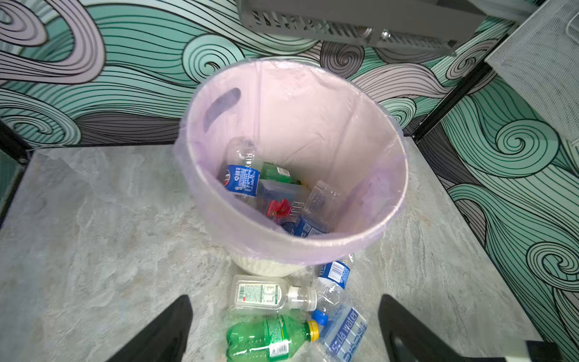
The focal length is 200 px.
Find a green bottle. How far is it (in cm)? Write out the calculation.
Location: (268, 340)
Opposite edges: (228, 343), (319, 333)
Size in pixels = √((319 - 228)² + (343 - 333)²) = 92 px
True size ≈ 15.5 cm
Depth = focal length × true size / size in pixels = 200 × 15.5 / 92 = 33.7 cm
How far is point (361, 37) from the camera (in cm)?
30.4
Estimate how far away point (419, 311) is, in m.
0.461
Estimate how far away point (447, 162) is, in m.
0.726
